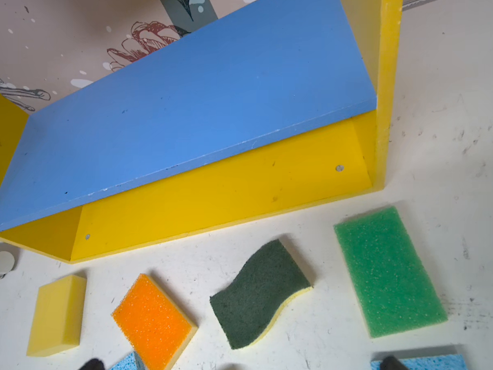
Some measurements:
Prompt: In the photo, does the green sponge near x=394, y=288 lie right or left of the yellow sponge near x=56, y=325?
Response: Right

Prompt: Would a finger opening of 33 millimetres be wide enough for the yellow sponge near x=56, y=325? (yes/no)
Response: No

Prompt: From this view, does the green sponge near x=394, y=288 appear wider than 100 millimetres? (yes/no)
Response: No

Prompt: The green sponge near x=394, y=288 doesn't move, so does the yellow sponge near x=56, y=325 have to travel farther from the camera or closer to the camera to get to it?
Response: Closer

